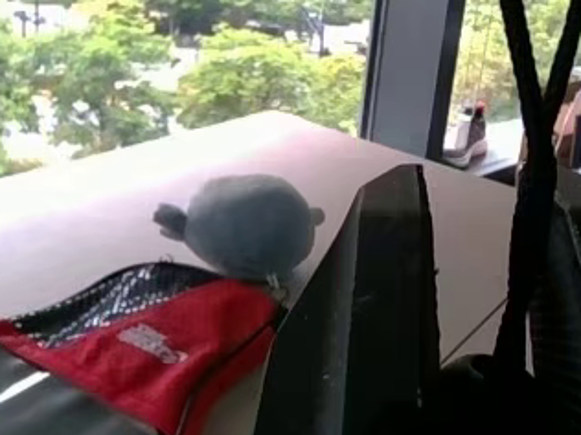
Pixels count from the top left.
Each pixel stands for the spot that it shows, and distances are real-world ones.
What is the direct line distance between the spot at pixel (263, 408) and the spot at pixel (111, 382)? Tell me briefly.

approx 27.1cm

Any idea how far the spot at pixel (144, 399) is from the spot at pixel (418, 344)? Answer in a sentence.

It's about 27.0cm.

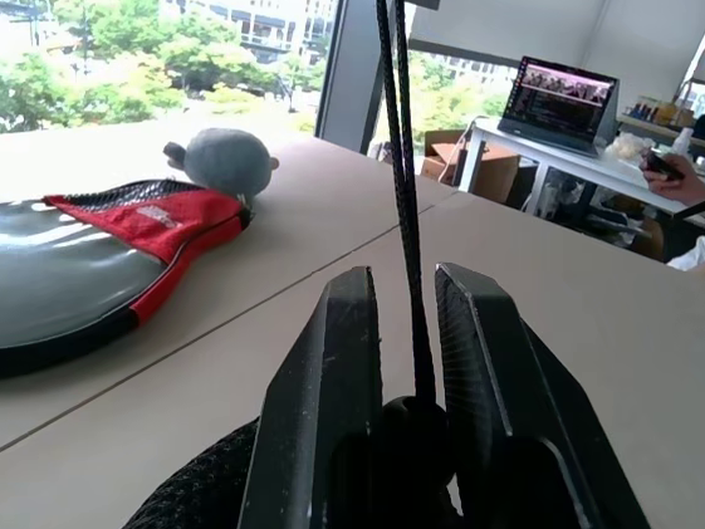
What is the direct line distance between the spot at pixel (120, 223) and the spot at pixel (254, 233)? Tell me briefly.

approx 11.5cm

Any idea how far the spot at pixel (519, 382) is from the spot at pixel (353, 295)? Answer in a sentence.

It's about 2.9cm.

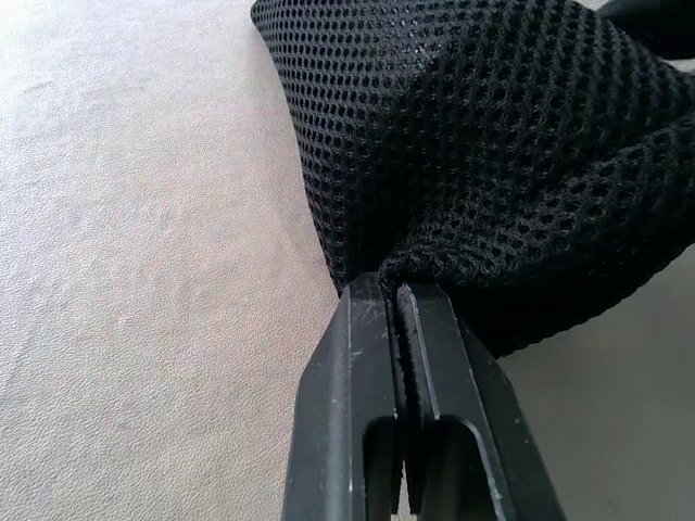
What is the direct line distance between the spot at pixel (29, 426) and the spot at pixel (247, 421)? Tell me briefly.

approx 5.2cm

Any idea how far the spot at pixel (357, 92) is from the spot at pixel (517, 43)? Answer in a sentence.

It's about 4.0cm.

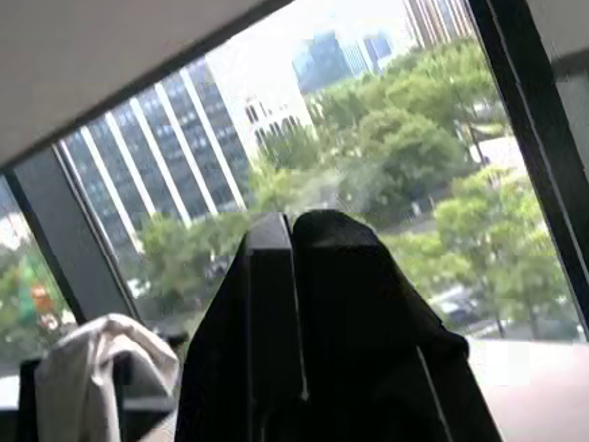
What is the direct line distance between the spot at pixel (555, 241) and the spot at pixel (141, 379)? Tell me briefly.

approx 76.0cm

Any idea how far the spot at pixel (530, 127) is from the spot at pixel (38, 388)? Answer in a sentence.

It's about 95.6cm.

